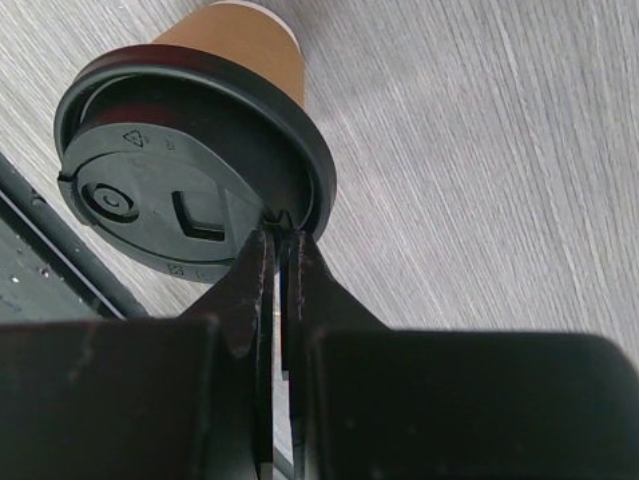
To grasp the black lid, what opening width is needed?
84 mm
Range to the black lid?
133 mm
